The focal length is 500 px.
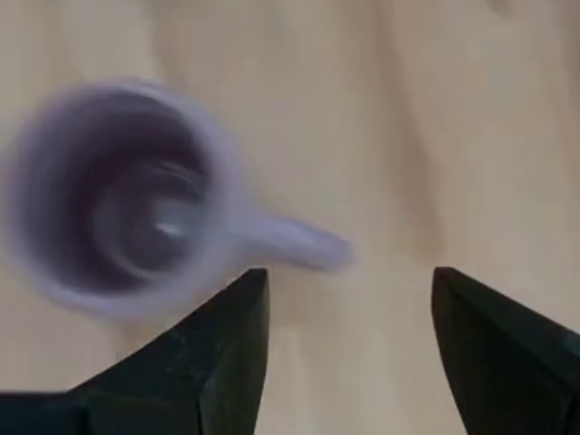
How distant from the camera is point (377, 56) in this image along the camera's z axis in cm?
29.7

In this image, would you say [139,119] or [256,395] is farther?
[139,119]

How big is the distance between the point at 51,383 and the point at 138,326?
0.163 feet

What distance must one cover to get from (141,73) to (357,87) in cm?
12.4

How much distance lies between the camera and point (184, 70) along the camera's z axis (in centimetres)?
28.5

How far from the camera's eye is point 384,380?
276 mm

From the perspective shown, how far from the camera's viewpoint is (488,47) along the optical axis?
305 millimetres

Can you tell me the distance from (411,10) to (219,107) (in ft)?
0.437

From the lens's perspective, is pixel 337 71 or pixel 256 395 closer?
pixel 256 395

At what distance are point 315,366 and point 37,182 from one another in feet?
0.546

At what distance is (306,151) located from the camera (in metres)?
0.286

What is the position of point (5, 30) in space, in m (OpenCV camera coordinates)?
(-0.157, -0.104, 0.278)

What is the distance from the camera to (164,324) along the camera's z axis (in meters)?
0.269

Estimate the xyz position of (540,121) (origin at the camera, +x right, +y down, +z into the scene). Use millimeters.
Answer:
(156, -60, 302)

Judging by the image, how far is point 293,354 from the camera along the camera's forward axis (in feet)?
0.896

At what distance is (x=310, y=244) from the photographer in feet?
0.920

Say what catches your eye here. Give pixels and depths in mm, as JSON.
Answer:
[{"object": "purple ribbed mug", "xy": [114, 198], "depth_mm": 254}]

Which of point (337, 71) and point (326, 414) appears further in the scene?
point (337, 71)
